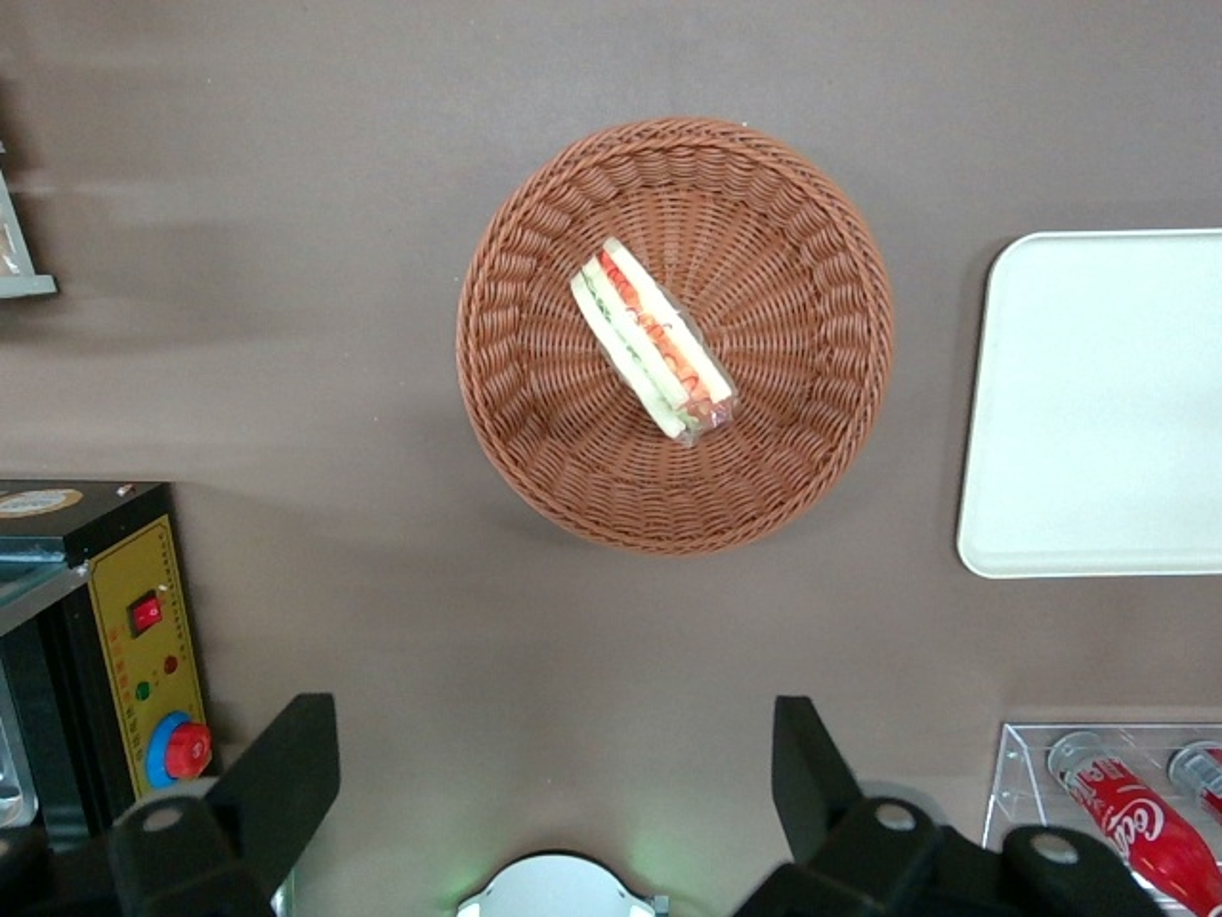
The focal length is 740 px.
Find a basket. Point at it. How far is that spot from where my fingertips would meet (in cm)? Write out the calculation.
Where the fingertips would meet: at (561, 706), depth ≈ 16.3 cm
Basket: at (760, 247), depth ≈ 51.5 cm
Forward = object depth − fingertip depth = 51.5 − 16.3 = 35.2 cm
Right of the fingertips ≈ 11.3 cm
Down from the fingertips ≈ -20.6 cm
Total distance = √(forward² + right² + down²) = √(35.2² + 11.3² + (-20.6)²) = 42.3 cm
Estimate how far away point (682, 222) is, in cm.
51.2
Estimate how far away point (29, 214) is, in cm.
52.9
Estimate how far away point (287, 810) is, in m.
0.126
